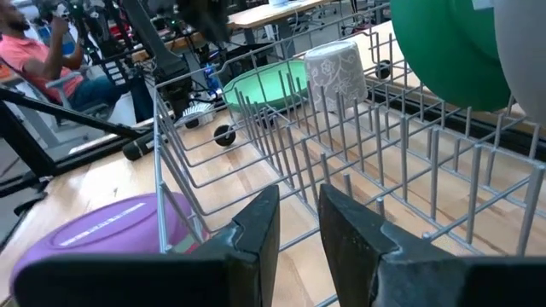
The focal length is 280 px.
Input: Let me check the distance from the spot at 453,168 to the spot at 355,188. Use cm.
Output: 12.2
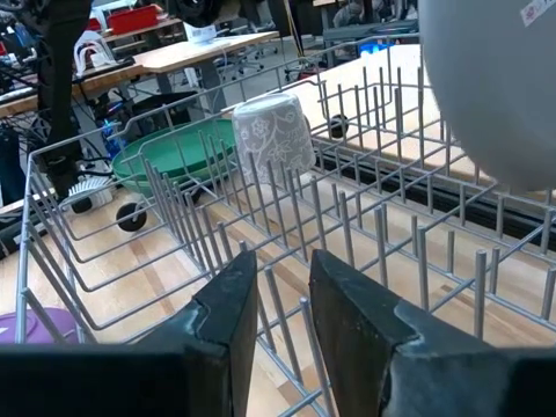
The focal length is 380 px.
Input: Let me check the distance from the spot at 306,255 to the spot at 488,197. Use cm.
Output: 20.3
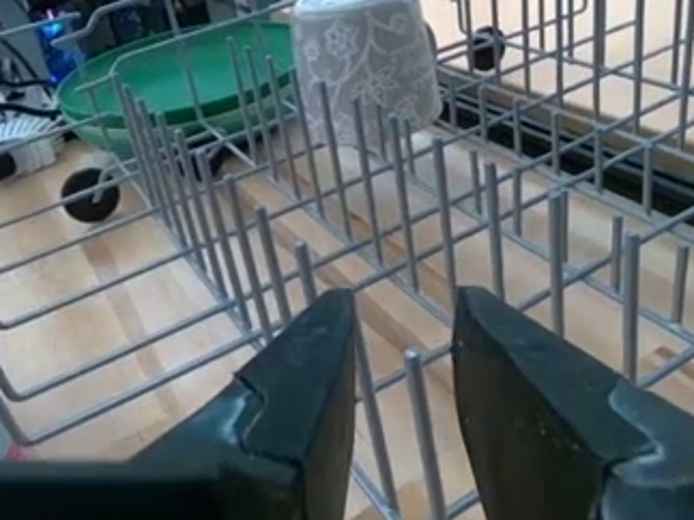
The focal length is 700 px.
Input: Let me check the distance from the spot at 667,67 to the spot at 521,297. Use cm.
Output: 30.1
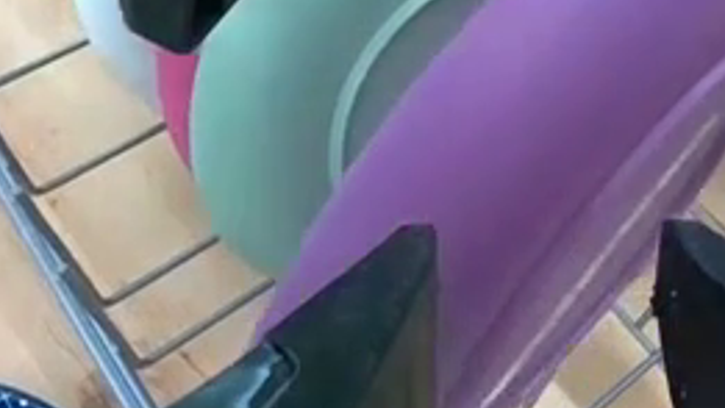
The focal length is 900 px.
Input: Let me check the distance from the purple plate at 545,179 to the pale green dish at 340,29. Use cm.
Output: 17.2
